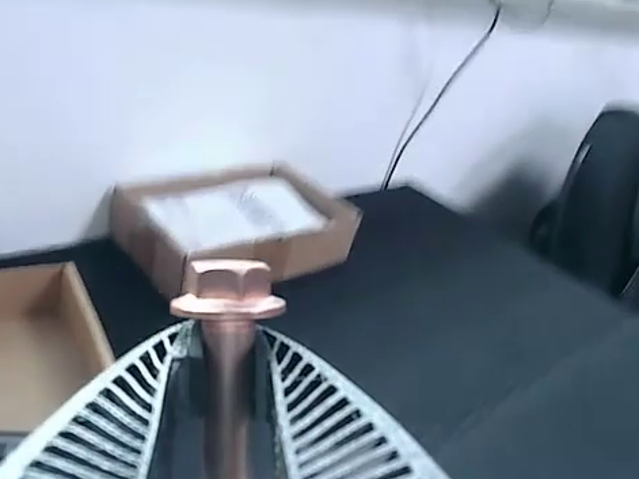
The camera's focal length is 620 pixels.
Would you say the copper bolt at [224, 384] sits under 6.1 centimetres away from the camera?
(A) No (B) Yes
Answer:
A
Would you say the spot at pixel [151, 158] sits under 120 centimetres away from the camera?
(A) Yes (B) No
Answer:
A
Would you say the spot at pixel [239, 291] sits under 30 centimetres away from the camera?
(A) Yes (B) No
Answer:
A
